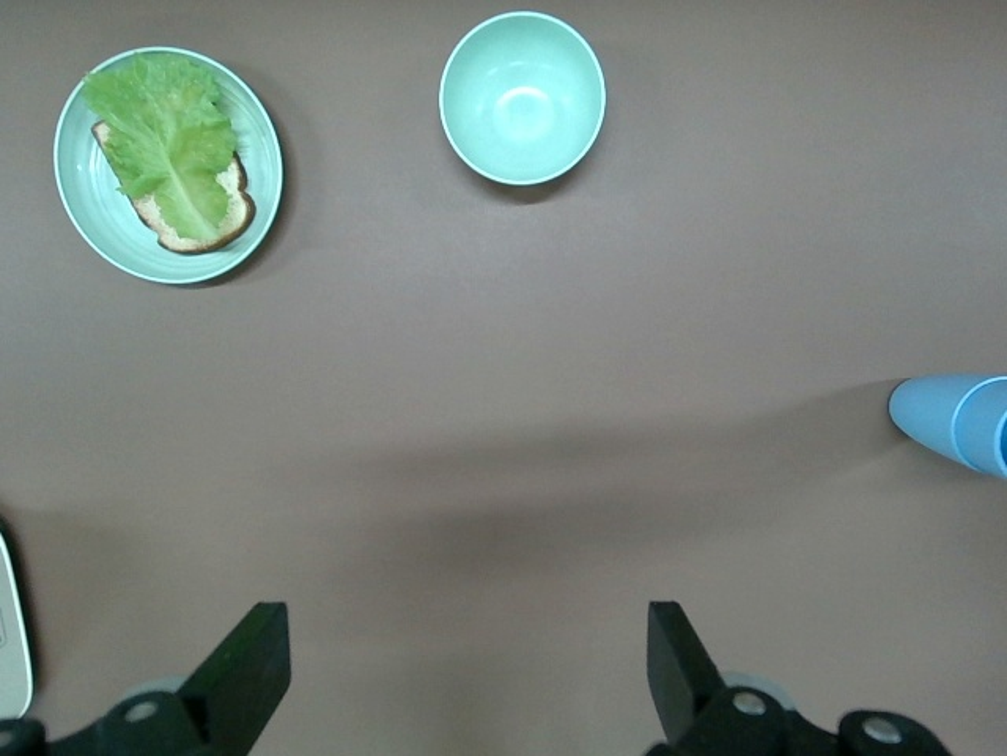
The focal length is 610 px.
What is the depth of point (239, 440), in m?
0.591
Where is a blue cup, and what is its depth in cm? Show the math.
Position in the image: (952, 413)
Endpoints: (947, 375), (947, 457)
Size in the image = 457 - 375 = 82 px
True size ~ 7.2 cm
Distance = focal length * true size / size in the image = 610 * 7.2 / 82 = 53.6 cm
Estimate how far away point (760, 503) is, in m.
0.595
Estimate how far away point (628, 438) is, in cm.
58.8
